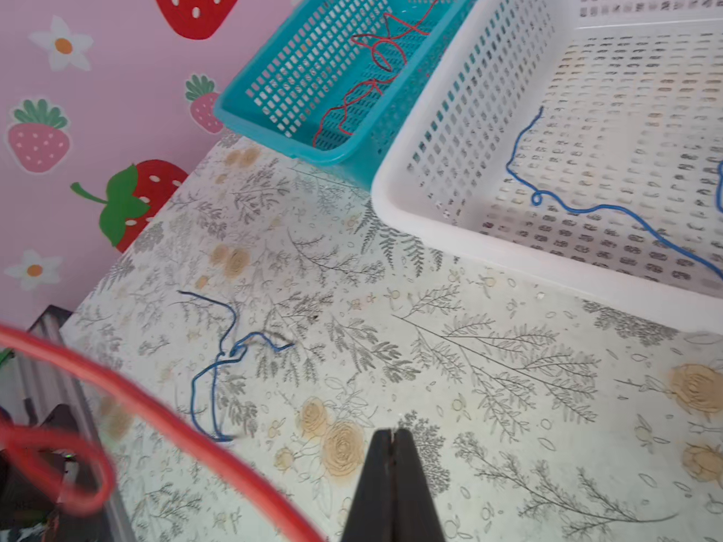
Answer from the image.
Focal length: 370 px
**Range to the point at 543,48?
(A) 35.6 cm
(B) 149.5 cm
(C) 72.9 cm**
A

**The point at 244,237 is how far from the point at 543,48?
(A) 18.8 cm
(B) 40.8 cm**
B

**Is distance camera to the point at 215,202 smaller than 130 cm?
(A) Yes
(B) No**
A

